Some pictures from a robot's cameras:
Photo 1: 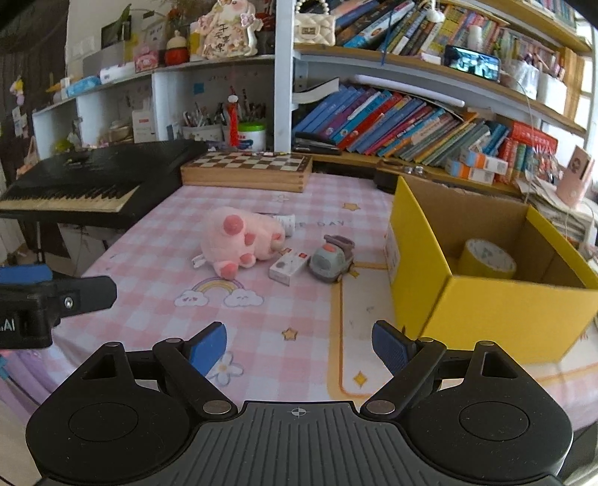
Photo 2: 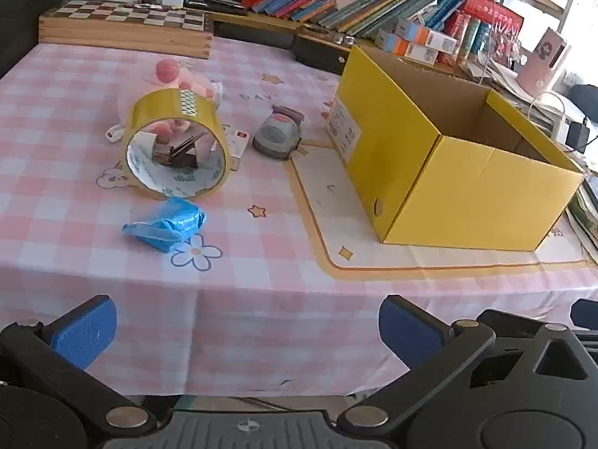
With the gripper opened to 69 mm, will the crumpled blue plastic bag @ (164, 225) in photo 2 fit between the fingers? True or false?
True.
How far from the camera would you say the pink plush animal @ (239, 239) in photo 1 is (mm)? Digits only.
322
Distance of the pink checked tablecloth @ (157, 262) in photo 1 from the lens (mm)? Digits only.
366
